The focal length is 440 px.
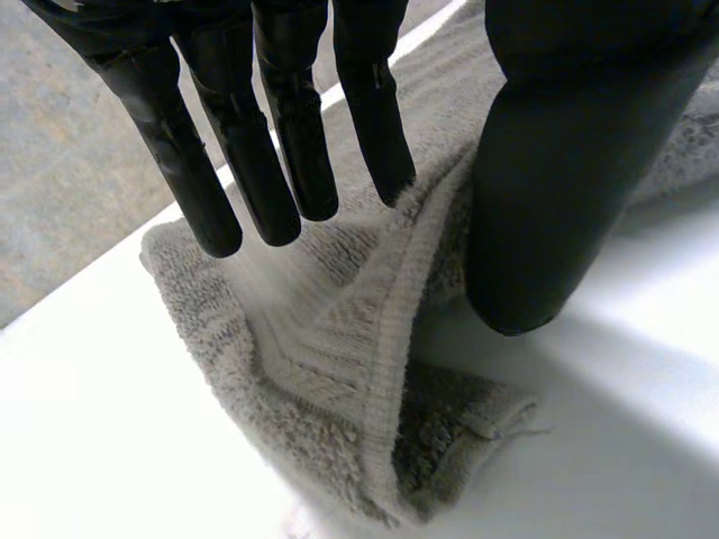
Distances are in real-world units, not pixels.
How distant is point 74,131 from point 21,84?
6.6cm

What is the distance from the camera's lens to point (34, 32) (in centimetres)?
49.1

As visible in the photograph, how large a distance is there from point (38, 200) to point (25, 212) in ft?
0.071

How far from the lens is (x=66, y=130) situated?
0.531 m

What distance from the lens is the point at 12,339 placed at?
50.2 cm

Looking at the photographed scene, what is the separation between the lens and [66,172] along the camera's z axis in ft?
1.784

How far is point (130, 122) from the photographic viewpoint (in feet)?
1.831

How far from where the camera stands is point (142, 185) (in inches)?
23.00

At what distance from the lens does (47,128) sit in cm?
52.2

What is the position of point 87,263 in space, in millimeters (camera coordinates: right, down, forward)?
(-363, -13, 581)

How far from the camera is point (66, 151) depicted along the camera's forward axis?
21.14 inches

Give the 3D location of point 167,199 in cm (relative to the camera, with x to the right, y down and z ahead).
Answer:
(-26.4, -10.2, 60.3)

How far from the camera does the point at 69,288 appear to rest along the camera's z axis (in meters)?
0.549

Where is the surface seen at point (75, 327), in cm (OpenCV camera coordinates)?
(-30.4, 5.8, 46.7)
